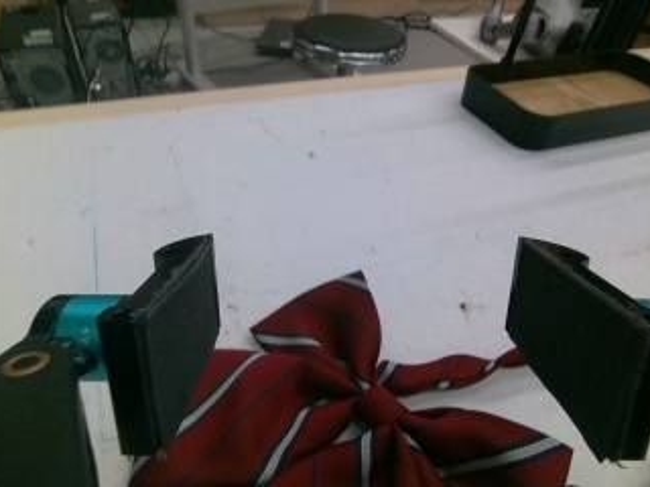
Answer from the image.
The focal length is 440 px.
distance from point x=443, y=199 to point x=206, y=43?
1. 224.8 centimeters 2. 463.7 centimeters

1

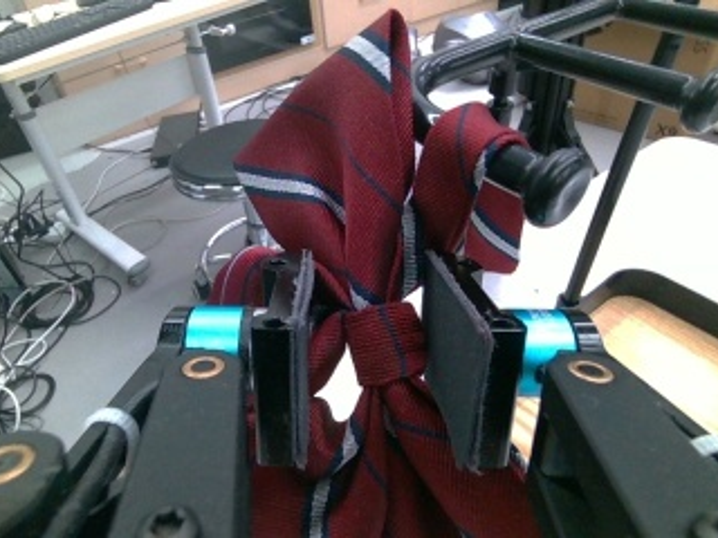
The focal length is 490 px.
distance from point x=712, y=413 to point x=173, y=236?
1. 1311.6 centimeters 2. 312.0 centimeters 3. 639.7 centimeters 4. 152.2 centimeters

4

